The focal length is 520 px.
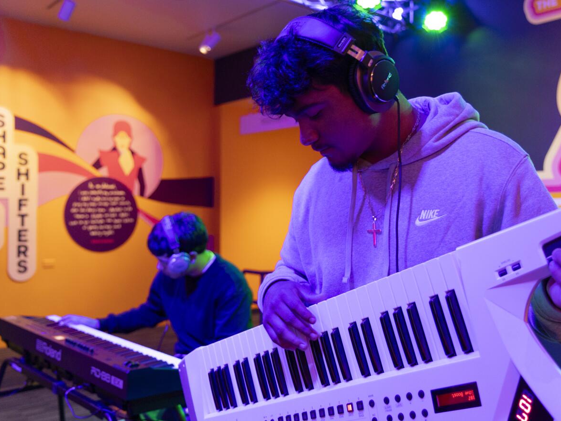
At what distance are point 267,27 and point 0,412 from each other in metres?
4.53

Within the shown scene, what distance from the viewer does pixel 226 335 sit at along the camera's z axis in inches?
99.5

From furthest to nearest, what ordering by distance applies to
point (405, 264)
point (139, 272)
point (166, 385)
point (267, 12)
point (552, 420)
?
point (139, 272), point (267, 12), point (166, 385), point (405, 264), point (552, 420)

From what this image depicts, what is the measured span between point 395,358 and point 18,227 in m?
5.44

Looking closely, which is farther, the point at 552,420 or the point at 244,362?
the point at 244,362

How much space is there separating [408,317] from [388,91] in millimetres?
470

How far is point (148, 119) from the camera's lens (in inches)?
257

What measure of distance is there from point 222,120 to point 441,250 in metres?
6.32

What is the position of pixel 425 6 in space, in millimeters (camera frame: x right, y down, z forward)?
(1207, -1689, 4307)

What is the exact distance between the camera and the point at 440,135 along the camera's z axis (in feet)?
3.61

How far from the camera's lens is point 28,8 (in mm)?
5229

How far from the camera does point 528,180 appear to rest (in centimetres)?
97

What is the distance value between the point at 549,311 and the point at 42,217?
225 inches

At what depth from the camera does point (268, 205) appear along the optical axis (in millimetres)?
7032

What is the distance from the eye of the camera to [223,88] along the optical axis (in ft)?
23.1

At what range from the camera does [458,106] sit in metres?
1.12

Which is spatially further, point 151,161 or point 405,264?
point 151,161

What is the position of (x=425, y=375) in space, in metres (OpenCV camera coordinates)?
(0.24, 0.27, 0.85)

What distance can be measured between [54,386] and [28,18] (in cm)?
448

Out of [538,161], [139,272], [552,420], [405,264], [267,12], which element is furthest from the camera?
[139,272]

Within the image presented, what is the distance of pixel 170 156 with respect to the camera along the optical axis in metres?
6.74

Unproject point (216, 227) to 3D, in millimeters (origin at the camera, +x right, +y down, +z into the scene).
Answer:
(-893, 243, 7246)

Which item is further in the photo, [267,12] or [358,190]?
[267,12]
